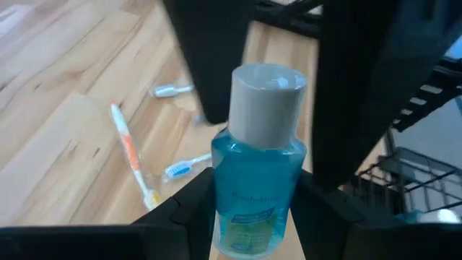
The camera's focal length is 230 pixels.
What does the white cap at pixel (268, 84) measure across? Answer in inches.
0.9
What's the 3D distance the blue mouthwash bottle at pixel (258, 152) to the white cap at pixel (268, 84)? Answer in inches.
0.9
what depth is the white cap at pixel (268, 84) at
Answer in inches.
2.7
